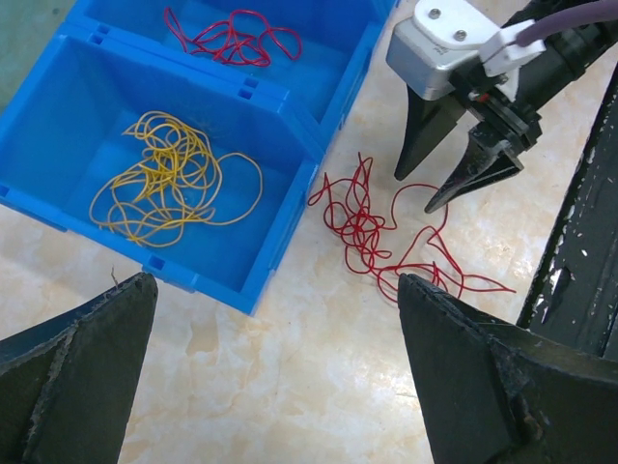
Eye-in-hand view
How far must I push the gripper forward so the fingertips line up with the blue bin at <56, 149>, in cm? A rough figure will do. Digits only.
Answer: 22
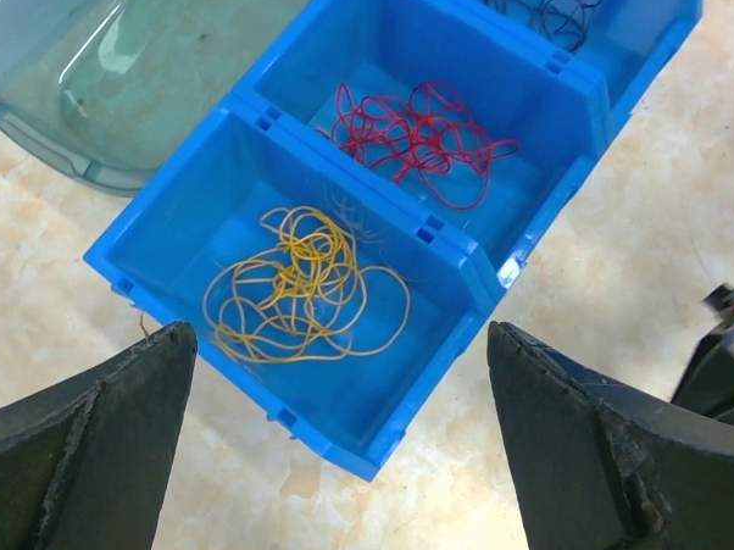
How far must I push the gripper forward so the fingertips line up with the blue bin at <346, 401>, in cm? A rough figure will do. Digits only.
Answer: 11
